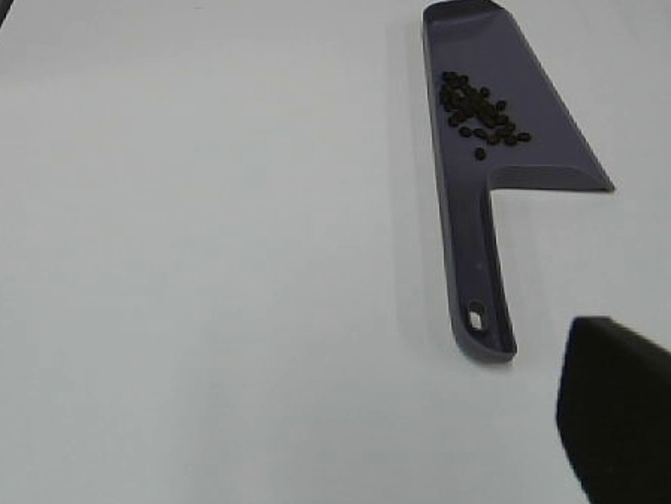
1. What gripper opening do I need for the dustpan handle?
2.9 centimeters
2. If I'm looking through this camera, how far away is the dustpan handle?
41.9 centimeters
